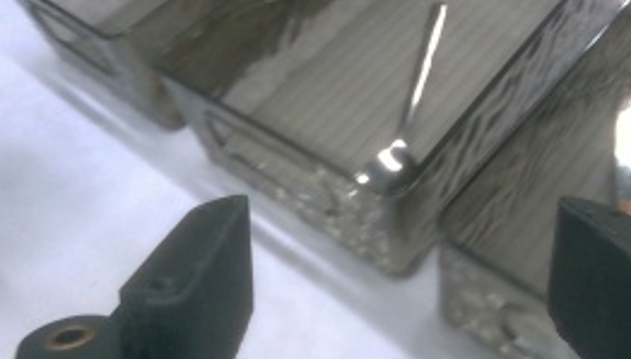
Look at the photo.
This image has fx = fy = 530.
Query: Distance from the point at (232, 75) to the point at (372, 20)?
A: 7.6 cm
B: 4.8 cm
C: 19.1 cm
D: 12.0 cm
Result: D
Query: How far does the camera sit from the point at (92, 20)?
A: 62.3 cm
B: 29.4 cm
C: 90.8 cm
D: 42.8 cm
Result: D
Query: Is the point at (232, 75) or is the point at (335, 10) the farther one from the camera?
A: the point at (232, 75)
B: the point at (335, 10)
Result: B
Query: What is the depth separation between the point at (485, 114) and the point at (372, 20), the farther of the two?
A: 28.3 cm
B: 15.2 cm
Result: B
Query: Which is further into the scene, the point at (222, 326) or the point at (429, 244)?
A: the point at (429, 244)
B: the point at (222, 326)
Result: A
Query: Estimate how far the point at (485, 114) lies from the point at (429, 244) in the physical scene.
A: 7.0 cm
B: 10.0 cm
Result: A
